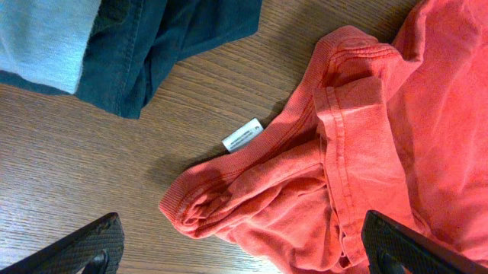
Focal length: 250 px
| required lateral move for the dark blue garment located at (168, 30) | left |
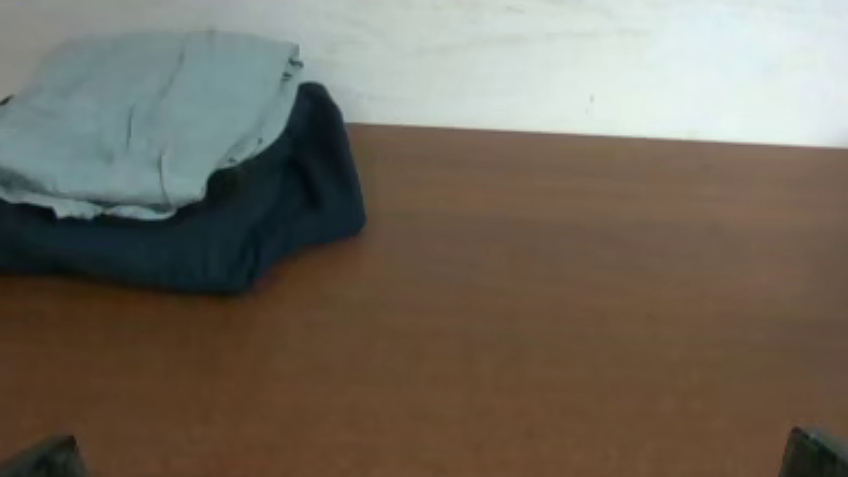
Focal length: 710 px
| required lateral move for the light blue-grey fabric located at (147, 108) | left |
